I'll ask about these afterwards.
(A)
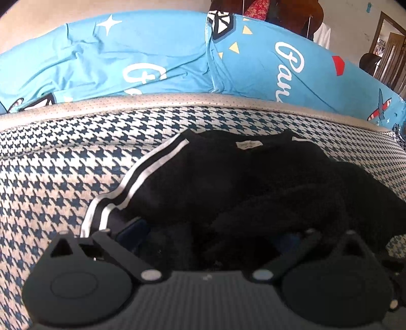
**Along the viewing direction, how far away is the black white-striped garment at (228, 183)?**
Around 0.214m

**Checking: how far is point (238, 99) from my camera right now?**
Around 0.338m

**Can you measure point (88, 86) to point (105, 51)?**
Around 0.072m

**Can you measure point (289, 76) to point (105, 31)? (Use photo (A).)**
Around 0.379m

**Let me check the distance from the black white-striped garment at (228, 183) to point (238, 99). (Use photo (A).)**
Around 0.201m

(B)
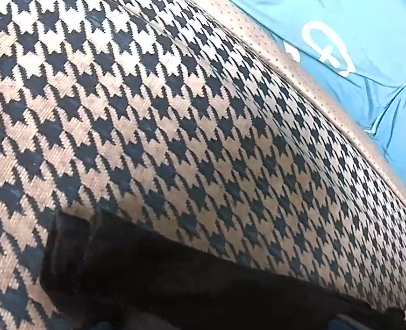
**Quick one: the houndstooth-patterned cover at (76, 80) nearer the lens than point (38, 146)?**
Nope

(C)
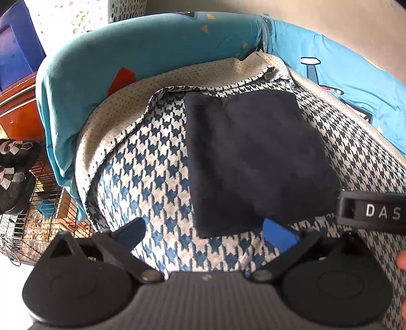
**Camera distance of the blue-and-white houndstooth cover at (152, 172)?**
Around 0.222m

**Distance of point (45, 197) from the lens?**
Around 0.496m

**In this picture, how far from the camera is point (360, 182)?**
Around 0.246m

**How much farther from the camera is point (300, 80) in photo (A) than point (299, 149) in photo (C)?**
0.135m

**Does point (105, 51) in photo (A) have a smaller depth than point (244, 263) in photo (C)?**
Nope

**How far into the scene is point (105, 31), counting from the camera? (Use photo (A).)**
Around 0.226m

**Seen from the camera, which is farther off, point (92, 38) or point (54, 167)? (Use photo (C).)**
Point (54, 167)

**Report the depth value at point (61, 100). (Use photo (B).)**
Around 0.191m

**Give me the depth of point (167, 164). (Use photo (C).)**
Around 0.226m

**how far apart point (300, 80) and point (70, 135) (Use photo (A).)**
Around 0.472m

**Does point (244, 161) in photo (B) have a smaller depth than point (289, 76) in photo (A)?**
Yep

